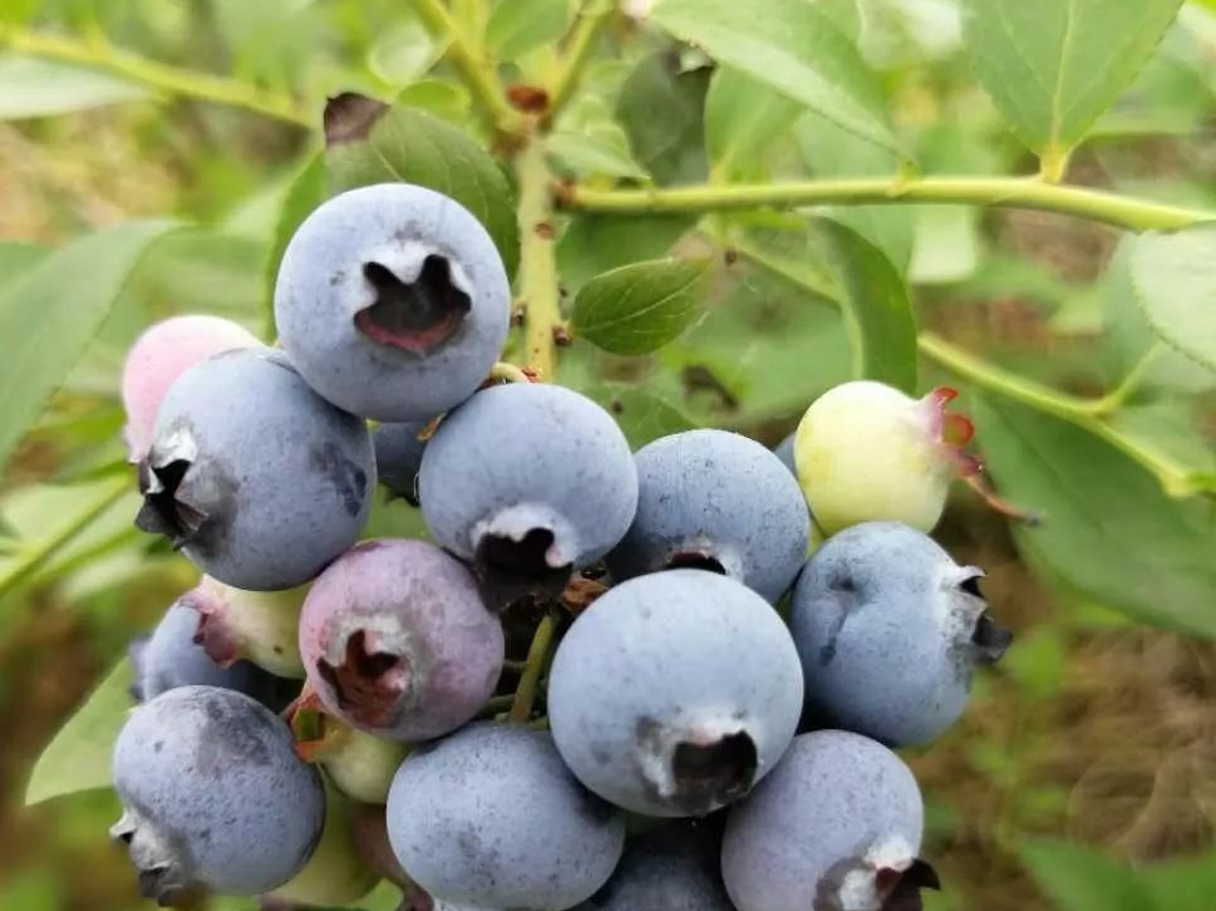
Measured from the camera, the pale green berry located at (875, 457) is 16 centimetres away.
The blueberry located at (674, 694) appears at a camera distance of 13 centimetres.
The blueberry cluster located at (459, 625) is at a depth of 14 centimetres.
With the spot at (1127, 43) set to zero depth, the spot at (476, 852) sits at -3 centimetres.
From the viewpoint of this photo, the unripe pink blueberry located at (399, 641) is 14 centimetres away.
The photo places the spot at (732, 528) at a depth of 14 centimetres.
